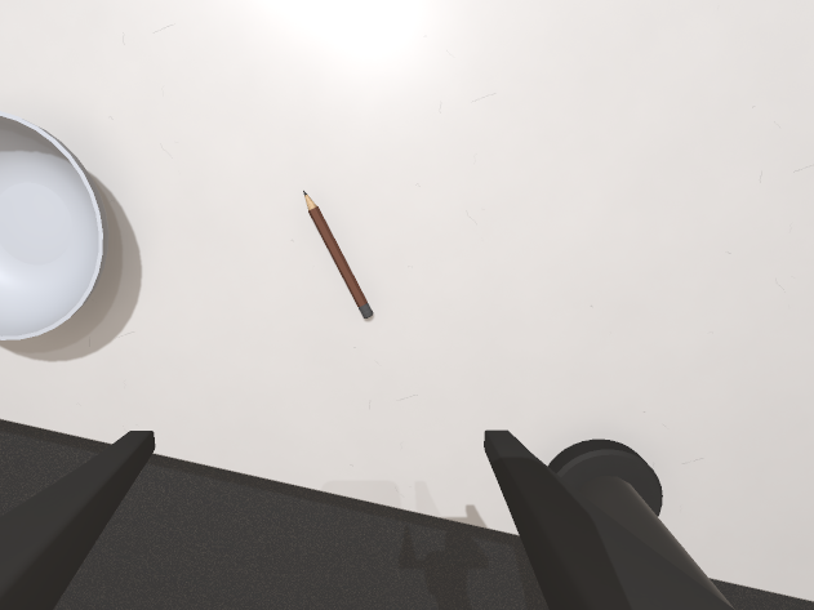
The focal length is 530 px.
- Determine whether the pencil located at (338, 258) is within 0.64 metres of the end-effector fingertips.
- Yes
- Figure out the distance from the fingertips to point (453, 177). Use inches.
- 11.8 inches
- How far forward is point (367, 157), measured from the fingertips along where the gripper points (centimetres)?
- 28.5 centimetres
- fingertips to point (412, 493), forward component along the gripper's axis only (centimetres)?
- 27.5 centimetres
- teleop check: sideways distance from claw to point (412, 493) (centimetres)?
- Right: 5.7 centimetres
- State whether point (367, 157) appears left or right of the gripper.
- Right
